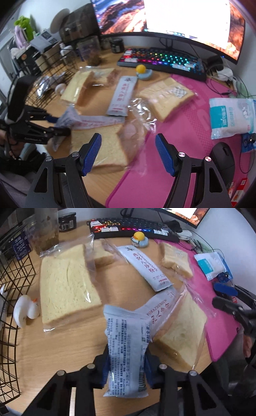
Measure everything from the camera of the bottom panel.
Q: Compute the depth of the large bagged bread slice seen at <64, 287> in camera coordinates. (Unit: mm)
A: I'd say 113 millimetres.
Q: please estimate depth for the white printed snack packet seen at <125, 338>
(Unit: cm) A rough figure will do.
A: Approximately 10 centimetres.
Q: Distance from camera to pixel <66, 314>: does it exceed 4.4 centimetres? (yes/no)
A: yes
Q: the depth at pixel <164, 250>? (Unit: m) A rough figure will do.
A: 0.21 metres or so.
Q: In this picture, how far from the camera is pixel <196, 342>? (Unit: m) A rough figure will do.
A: The depth is 0.13 metres.
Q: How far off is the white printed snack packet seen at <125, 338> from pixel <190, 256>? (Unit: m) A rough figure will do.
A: That's roughly 0.37 metres.
